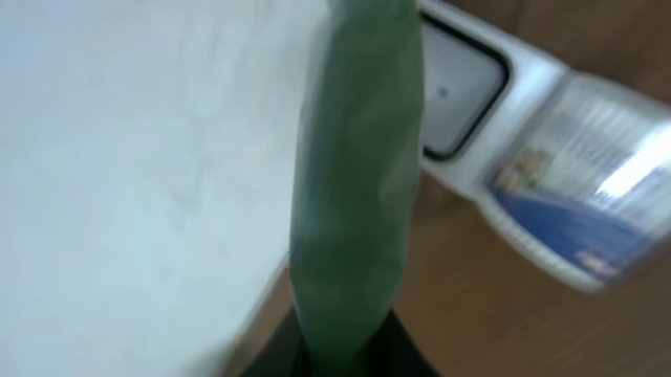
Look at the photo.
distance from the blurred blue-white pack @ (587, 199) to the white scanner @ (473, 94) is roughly 3.2 inches
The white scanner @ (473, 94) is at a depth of 7.8 inches.
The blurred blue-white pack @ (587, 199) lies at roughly 6.0 inches from the camera.
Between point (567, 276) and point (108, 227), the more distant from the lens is point (108, 227).
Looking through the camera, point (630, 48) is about 7.9 inches away.
